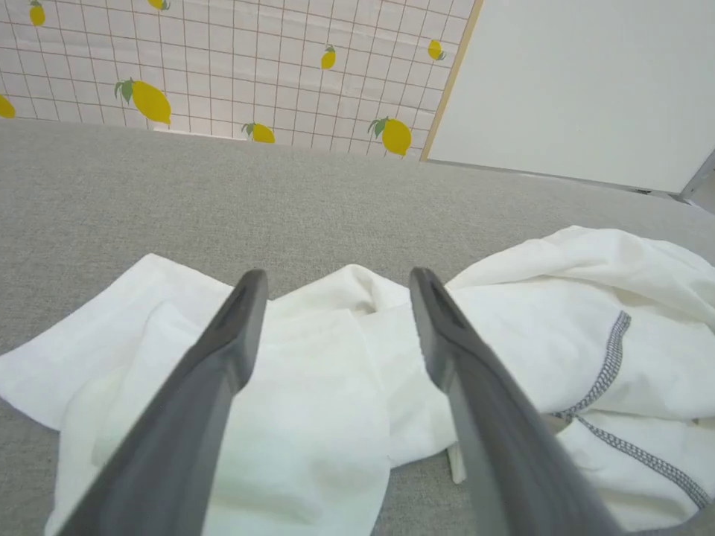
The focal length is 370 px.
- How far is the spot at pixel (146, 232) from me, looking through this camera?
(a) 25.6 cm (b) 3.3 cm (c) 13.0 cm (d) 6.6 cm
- a
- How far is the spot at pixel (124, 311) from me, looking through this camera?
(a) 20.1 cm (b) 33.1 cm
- a
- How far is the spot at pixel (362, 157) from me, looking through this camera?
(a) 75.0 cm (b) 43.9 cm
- b
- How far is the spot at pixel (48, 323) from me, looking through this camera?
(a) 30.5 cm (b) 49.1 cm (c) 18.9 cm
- c
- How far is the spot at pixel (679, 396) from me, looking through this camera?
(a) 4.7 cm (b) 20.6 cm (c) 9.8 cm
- b
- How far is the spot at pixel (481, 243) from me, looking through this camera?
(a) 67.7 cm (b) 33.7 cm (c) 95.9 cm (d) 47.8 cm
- b
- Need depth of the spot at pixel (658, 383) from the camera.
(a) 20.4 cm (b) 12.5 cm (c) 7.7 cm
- a
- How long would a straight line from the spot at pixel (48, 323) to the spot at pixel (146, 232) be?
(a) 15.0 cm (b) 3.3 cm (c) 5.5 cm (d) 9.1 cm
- d
